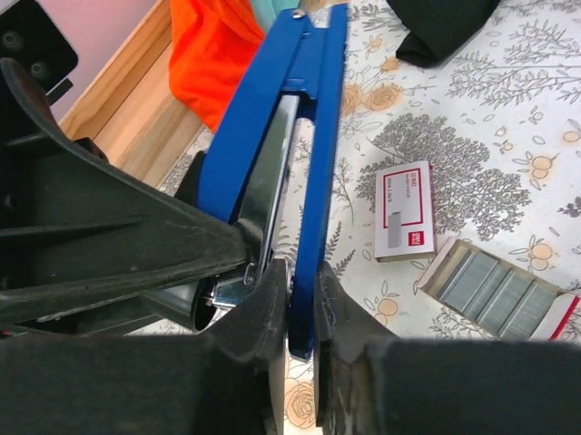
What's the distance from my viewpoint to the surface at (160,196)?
I'd estimate 13.9 centimetres.

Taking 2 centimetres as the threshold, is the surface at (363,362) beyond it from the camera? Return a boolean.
True

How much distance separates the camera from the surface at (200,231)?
Roughly 13.4 centimetres.

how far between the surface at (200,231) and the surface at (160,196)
I'd say 2.0 centimetres.

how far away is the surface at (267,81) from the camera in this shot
Roughly 16.7 centimetres from the viewpoint.

